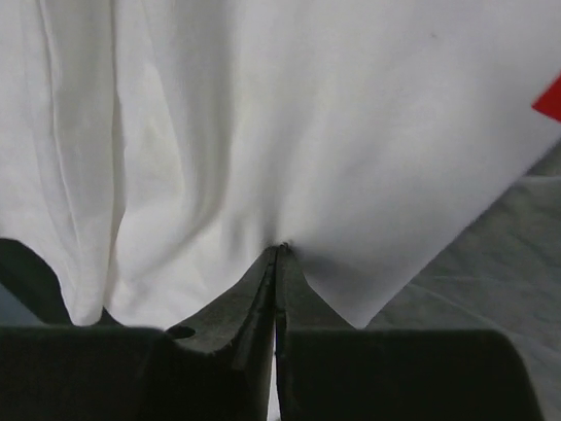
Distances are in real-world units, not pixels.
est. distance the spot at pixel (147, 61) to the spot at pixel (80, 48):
2.6 centimetres
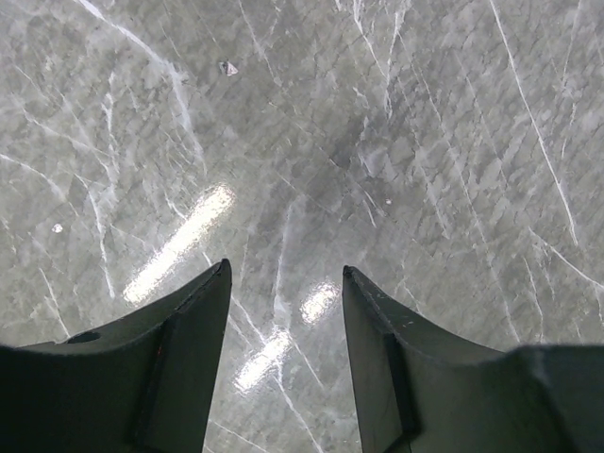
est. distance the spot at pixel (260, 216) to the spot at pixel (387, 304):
19.9 centimetres
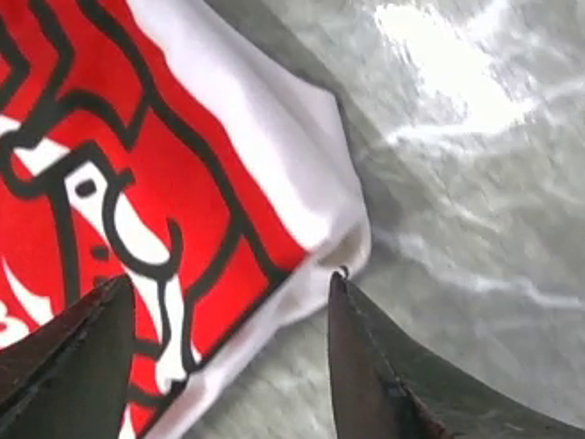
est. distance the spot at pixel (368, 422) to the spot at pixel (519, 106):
11.4 centimetres
